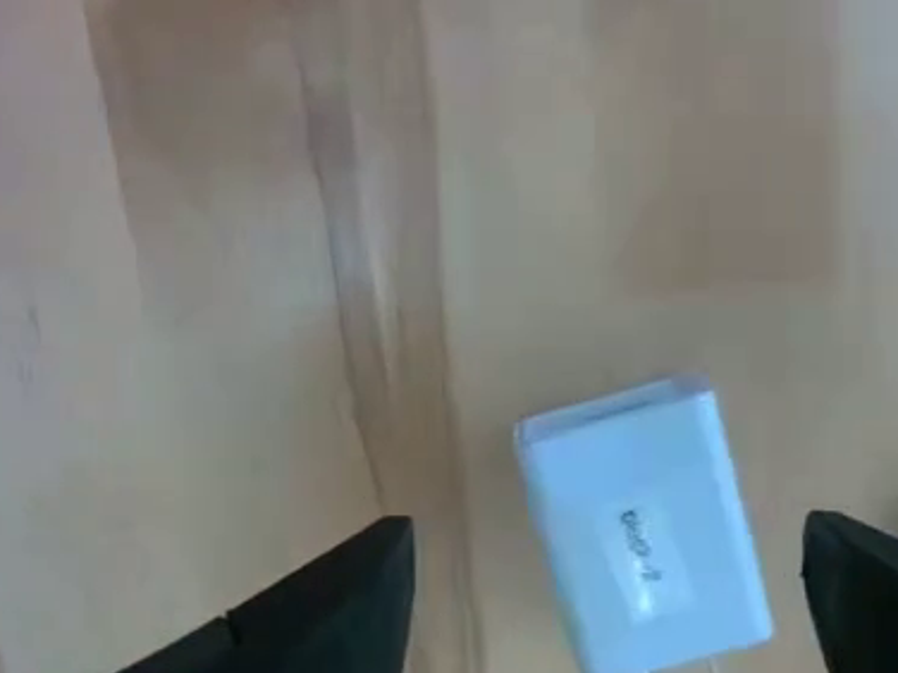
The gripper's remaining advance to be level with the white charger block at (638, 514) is 2.5 cm.
